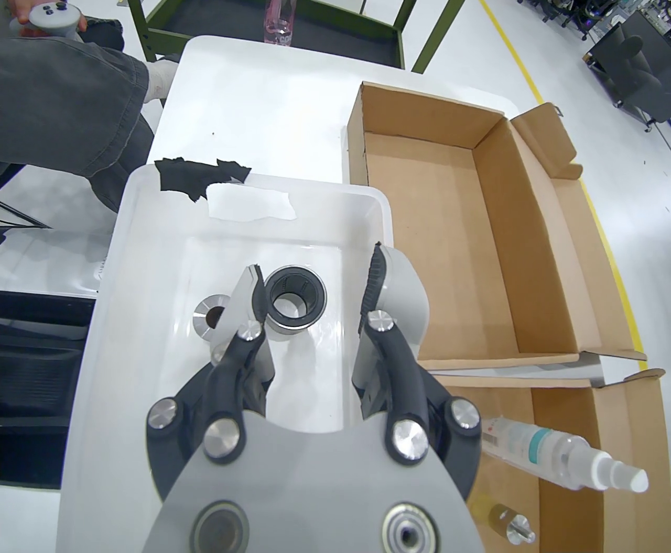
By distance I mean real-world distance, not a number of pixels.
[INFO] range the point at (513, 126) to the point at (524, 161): 7 cm
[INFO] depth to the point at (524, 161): 31 cm
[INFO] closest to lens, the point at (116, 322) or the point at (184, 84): The point at (116, 322)
